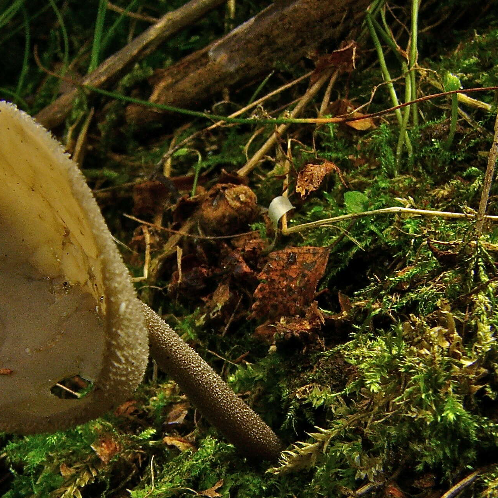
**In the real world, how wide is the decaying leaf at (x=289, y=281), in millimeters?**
8 millimeters.

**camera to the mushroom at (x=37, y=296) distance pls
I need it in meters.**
0.096 meters.

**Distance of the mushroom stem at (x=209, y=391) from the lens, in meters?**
0.101 meters.

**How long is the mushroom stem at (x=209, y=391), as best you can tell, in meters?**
0.026 meters.

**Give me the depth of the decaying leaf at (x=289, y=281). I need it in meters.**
0.114 meters.

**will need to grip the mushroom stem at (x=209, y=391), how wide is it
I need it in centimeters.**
0.5 centimeters.

